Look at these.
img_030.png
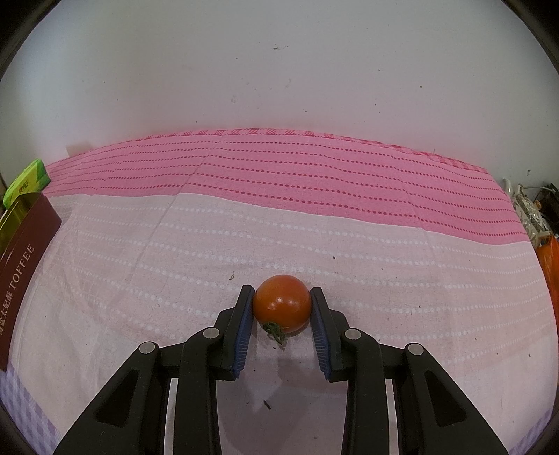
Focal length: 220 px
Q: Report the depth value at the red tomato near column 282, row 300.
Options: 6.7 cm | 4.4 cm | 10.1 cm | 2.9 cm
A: 10.1 cm
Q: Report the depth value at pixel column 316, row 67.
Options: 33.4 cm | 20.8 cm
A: 20.8 cm
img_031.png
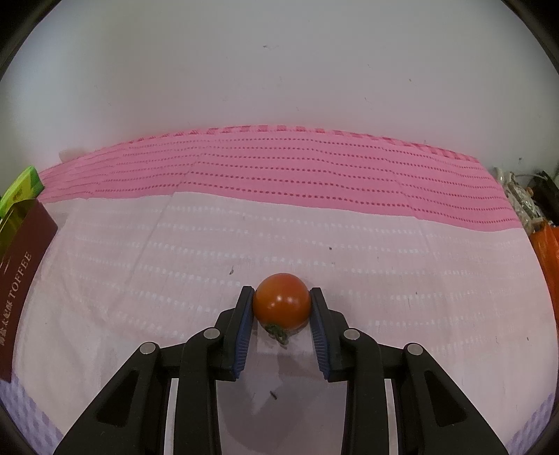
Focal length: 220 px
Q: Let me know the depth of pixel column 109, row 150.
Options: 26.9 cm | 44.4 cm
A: 26.9 cm
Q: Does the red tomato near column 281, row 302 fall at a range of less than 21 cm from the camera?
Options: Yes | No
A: Yes
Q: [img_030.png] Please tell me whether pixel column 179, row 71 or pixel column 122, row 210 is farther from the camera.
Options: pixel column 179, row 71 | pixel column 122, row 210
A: pixel column 179, row 71
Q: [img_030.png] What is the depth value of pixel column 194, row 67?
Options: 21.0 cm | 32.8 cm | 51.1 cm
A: 21.0 cm
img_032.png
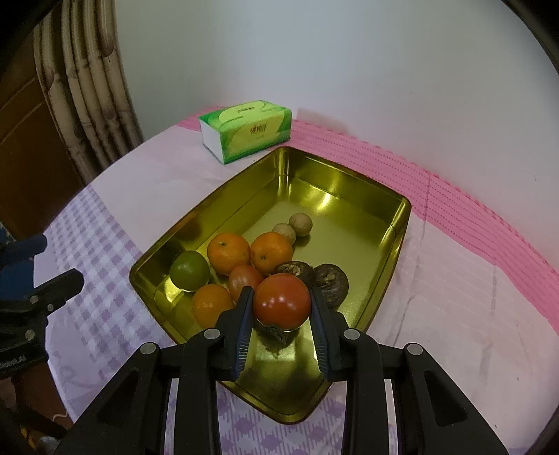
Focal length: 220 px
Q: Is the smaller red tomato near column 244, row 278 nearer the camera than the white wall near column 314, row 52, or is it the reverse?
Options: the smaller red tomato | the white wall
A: the smaller red tomato
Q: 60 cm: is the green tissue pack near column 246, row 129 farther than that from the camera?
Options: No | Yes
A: No
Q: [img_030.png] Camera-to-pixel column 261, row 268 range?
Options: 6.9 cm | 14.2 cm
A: 14.2 cm
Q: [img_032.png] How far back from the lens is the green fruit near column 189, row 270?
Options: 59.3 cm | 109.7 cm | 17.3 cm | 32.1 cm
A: 17.3 cm
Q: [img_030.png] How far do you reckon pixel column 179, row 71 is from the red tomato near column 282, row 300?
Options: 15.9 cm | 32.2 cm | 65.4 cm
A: 32.2 cm
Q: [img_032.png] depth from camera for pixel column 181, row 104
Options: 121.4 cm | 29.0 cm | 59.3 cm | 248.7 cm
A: 59.3 cm
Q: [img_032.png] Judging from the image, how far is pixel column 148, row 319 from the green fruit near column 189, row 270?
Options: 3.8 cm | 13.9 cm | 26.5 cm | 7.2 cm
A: 7.2 cm
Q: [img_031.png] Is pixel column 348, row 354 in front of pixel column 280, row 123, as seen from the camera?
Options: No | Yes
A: Yes
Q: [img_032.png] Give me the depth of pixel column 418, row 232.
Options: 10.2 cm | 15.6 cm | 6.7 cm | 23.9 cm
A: 23.9 cm
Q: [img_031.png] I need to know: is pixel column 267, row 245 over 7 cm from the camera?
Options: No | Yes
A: Yes
